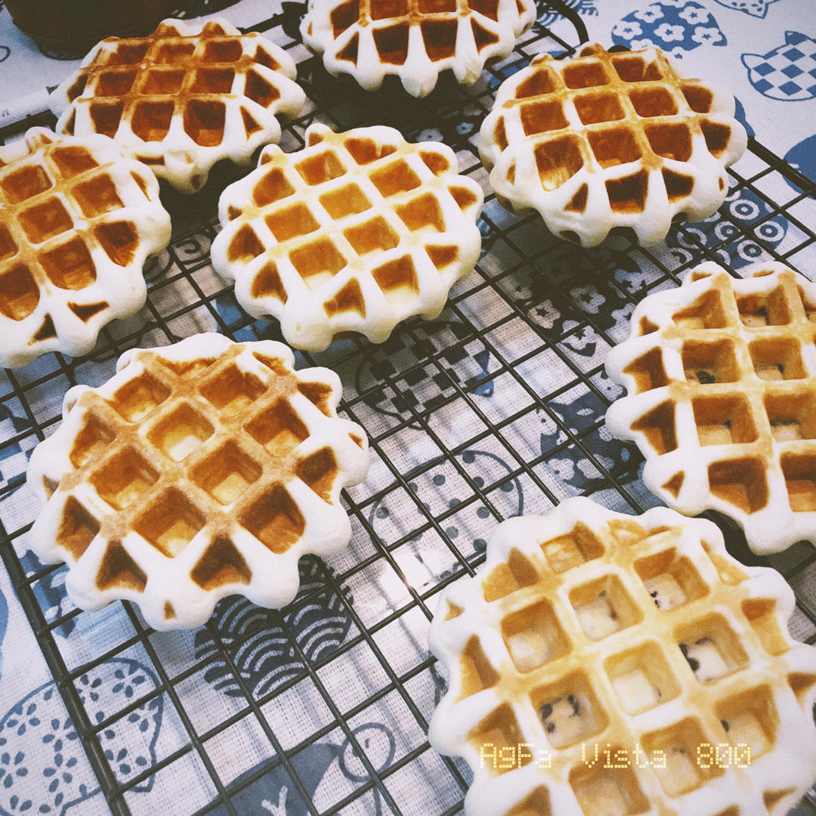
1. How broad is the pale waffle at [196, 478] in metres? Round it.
0.10 m
